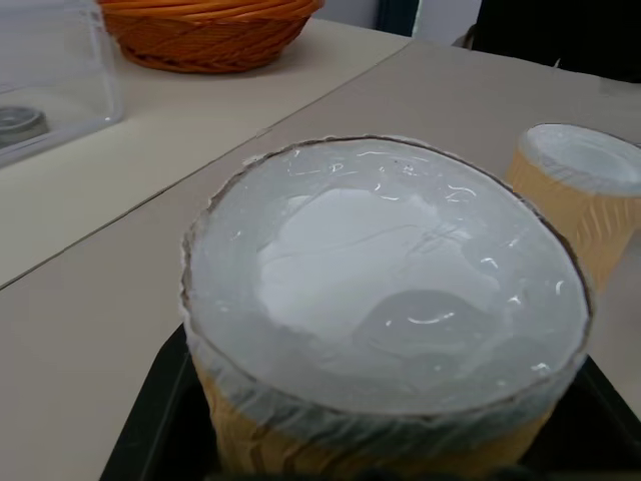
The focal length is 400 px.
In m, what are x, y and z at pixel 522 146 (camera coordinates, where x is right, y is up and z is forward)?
(0.086, 0.041, 0.166)

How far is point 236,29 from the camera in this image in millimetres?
370

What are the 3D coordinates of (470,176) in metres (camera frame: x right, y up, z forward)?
(0.030, 0.013, 0.078)

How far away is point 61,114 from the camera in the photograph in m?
0.289

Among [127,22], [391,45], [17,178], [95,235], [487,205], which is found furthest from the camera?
[391,45]

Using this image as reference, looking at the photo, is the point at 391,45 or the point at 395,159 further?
the point at 391,45

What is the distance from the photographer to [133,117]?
33.7cm

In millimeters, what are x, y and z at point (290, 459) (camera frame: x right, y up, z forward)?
(-4, -30, 54)

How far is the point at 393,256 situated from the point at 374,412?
0.085 ft

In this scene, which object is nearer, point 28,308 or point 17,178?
point 28,308

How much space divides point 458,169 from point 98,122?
1.060 feet

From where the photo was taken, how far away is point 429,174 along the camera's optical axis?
0.254ft

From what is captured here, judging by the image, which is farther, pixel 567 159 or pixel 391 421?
pixel 567 159

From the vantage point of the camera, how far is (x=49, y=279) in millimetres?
190

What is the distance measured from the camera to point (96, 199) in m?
0.245

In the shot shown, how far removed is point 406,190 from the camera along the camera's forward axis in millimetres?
75

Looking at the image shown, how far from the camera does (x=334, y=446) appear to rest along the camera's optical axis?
0.052 meters

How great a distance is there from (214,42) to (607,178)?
357 millimetres

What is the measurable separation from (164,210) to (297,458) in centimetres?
21.4

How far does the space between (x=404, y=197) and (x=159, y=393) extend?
0.176ft

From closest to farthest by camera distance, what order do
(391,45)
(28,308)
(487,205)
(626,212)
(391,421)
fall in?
(391,421), (487,205), (626,212), (28,308), (391,45)

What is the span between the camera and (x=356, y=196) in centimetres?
7.4
